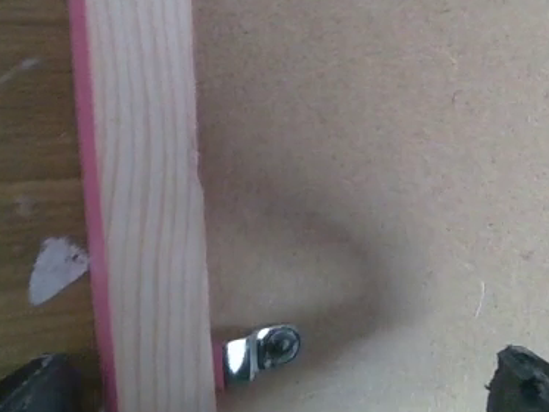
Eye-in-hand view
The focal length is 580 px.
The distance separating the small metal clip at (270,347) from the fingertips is 18 millimetres.
